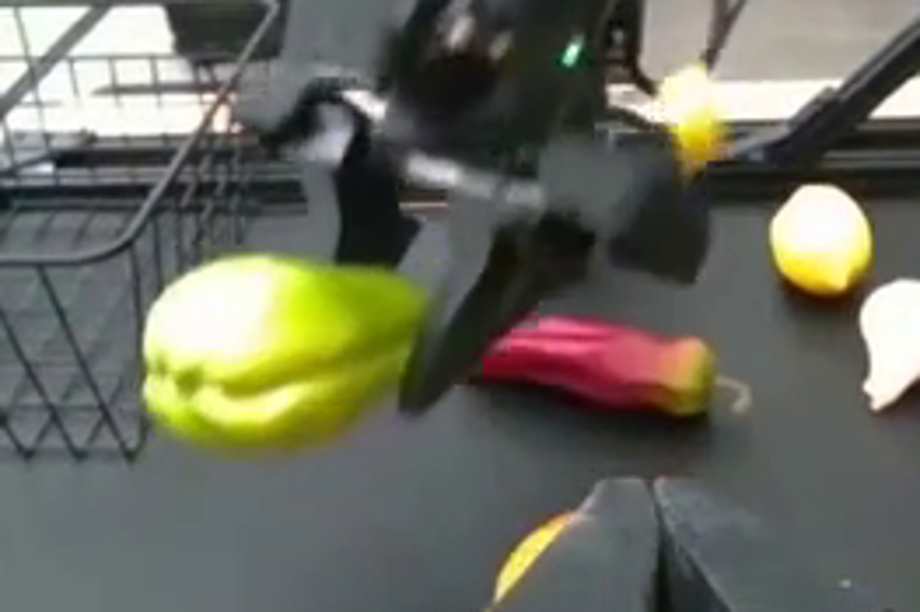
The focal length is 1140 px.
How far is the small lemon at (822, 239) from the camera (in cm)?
63.3
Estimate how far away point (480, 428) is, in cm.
53.2
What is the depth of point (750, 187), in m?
0.707
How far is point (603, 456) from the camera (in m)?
0.513
